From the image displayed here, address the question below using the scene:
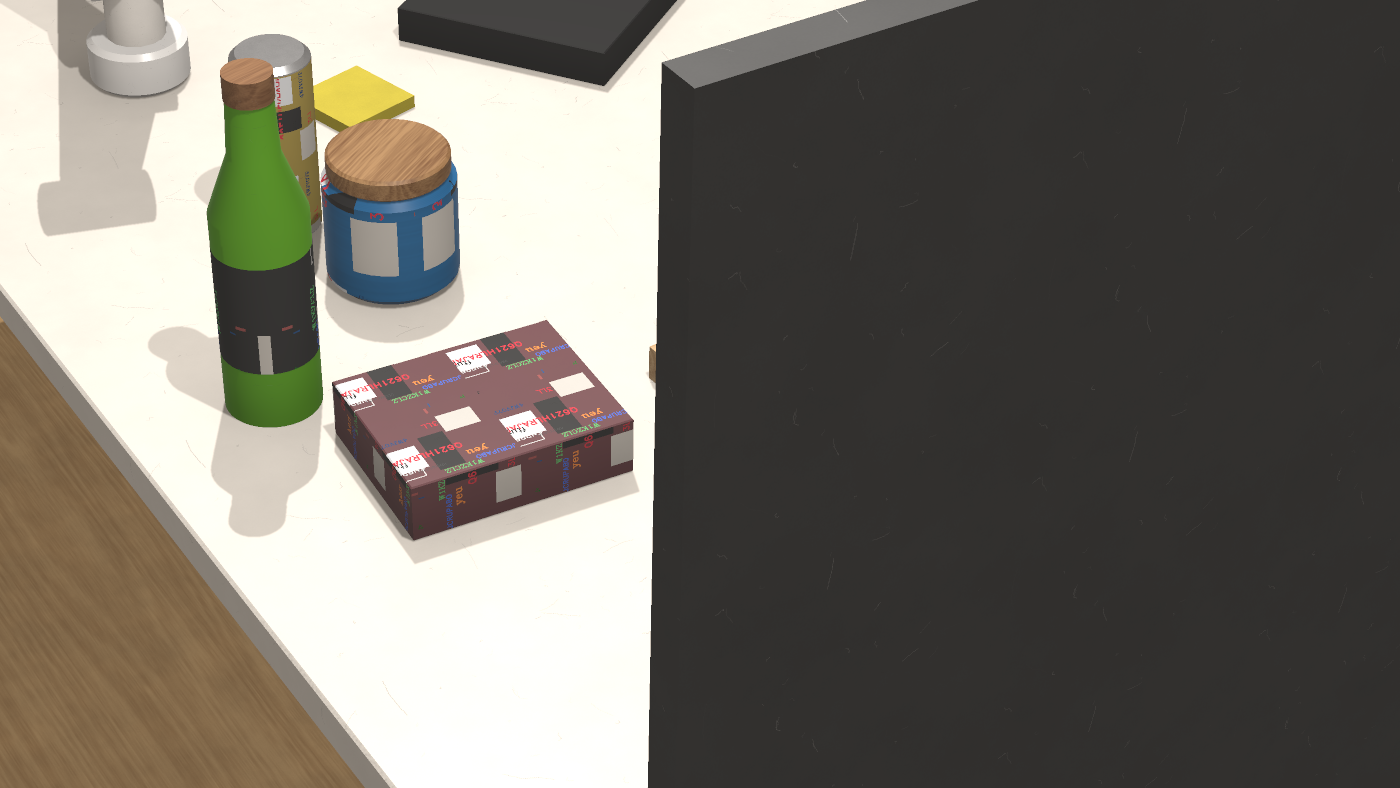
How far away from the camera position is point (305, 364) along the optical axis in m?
1.65

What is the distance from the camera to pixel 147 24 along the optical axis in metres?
1.95

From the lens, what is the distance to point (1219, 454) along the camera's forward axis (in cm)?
117.9

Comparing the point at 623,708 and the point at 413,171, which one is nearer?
the point at 623,708

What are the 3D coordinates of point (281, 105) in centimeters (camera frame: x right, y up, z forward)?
(-26.9, 18.5, 175.4)

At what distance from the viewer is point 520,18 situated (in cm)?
201.8

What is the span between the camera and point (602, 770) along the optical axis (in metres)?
1.43

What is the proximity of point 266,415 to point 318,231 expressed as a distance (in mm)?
218

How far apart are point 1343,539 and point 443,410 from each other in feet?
1.86

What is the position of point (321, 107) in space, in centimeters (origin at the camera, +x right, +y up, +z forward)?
(-27.0, 20.4, 194.5)

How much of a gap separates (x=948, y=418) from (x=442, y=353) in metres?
0.65

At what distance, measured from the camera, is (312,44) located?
2036mm

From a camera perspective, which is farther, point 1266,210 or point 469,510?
point 469,510

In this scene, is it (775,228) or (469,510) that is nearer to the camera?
(775,228)

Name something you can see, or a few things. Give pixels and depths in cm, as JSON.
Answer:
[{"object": "bottle", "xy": [262, 261], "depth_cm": 158.7}, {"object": "tile", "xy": [358, 99], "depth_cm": 195.5}]

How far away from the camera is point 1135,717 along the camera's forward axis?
1.25 meters

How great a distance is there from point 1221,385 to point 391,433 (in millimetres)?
595

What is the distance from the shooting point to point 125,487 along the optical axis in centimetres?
259.6
